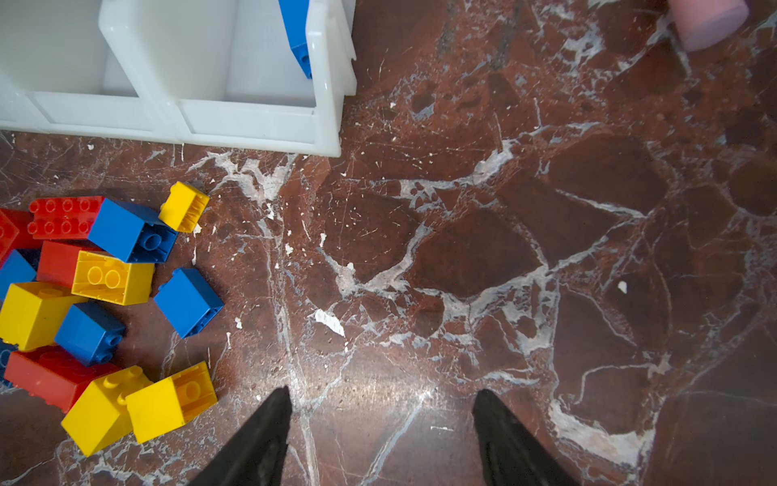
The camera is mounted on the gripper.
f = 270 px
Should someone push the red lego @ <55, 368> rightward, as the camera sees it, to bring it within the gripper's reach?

yes

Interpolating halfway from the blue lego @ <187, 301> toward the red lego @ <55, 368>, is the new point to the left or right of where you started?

left

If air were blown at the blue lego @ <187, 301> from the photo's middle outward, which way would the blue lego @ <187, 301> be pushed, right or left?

left

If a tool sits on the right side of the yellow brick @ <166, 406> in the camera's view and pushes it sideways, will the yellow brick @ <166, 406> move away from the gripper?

yes

